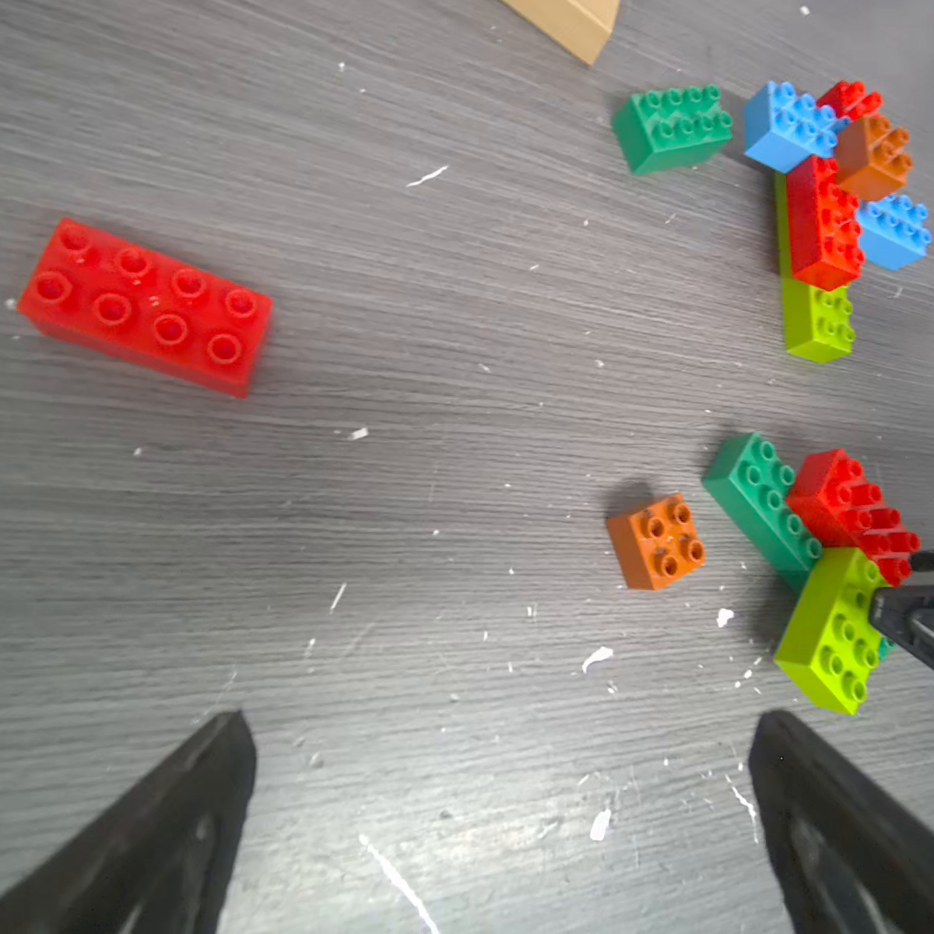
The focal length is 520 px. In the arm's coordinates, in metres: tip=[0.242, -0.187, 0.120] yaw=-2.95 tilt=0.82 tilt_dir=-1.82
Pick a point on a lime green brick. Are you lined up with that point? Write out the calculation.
Lime green brick: at (829, 647)
Going straight down, the gripper lands at: (372, 669)
Gap right in the image ≈ 0.192 m
Gap up in the image ≈ 0.002 m
Image right, in the arm's axes = (cos(yaw), sin(yaw)) = (cos(-2.95), sin(-2.95)) = (-0.982, -0.190)
Image up, in the arm's axes = (-sin(yaw), cos(yaw)) = (0.190, -0.982)
Move = gap right × image right + gap up × image up = 0.192 × (-0.982, -0.190) + 0.002 × (0.190, -0.982) = (-0.188, -0.038) m
Target = tip + move = (0.242, -0.187) + (-0.188, -0.038) = (0.054, -0.225) m
Distance to move = √((-0.188)² + (-0.038)²) = 0.192 m
Lined up (within 0.02 m)? 0.192 ≥ 0.02, so no
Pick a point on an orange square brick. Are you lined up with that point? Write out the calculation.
Orange square brick: at (658, 546)
Going straight down, the gripper lands at: (372, 669)
Gap right in the image ≈ 0.117 m
Gap up in the image ≈ 0.042 m
Image right, in the arm's axes = (cos(yaw), sin(yaw)) = (cos(-2.95), sin(-2.95)) = (-0.982, -0.190)
Image up, in the arm's axes = (-sin(yaw), cos(yaw)) = (0.190, -0.982)
Move = gap right × image right + gap up × image up = 0.117 × (-0.982, -0.190) + 0.042 × (0.190, -0.982) = (-0.107, -0.063) m
Target = tip + move = (0.242, -0.187) + (-0.107, -0.063) = (0.135, -0.250) m
Distance to move = √((-0.107)² + (-0.063)²) = 0.124 m
Lined up (within 0.02 m)? 0.124 ≥ 0.02, so no
